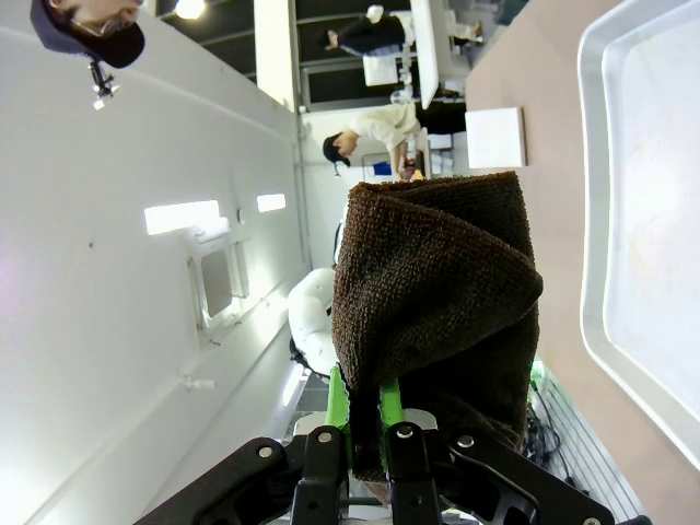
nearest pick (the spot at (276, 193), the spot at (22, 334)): the spot at (22, 334)
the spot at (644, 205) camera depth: 1.0 ft
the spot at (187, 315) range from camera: 9.3 ft
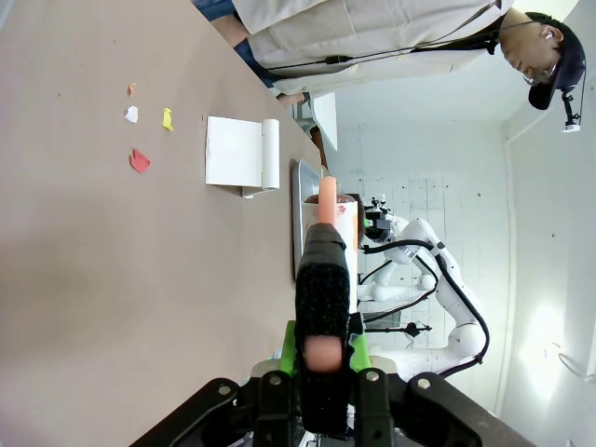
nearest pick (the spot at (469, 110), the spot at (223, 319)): the spot at (223, 319)
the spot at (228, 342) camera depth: 1.7 ft
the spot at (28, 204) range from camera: 0.6 ft
